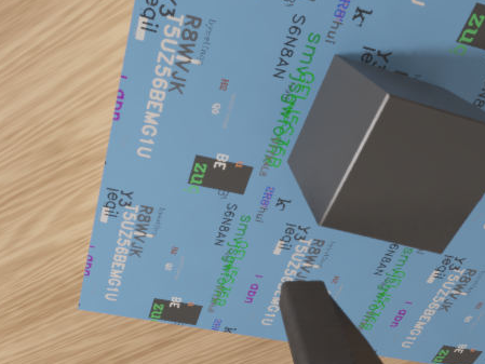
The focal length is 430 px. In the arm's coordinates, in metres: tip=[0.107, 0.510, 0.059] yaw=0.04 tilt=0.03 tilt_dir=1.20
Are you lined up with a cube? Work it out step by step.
Cube: pixel (395, 156)
Where the gripper would land: (151, 163)
Gap right in the image ≈ 0.063 m
Gap up in the image ≈ 0.021 m
Image right, in the arm's axes = (cos(yaw), sin(yaw)) = (cos(0.04), sin(0.04)) = (0.999, 0.040)
Image up, in the arm's axes = (-sin(yaw), cos(yaw)) = (-0.040, 0.999)
Move = gap right · image right + gap up · image up = 0.063 · (0.999, 0.040) + 0.021 · (-0.040, 0.999) = (0.062, 0.023) m
Target = tip + move = (0.107, 0.510) + (0.062, 0.023) = (0.169, 0.533) m
Length of the move = √(0.062² + 0.023²) = 0.066 m
Lined up (within 0.02 m)? 0.066 ≥ 0.02, so no
